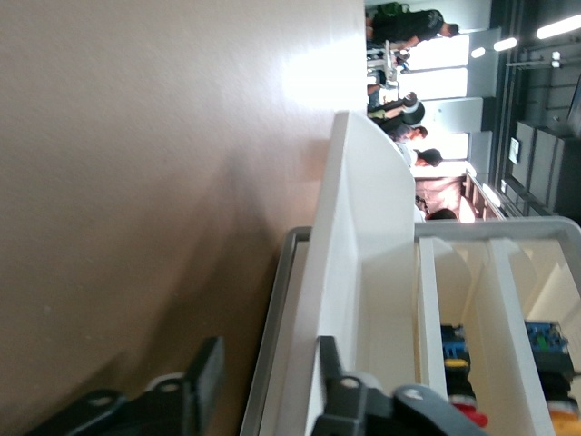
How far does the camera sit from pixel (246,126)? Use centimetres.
29.8 cm

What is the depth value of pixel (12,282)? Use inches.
4.6 in

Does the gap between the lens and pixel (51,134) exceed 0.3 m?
no

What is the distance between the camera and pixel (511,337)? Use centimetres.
28.5 cm

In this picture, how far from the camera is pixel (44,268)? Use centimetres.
12.6 cm

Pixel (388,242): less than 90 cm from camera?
yes

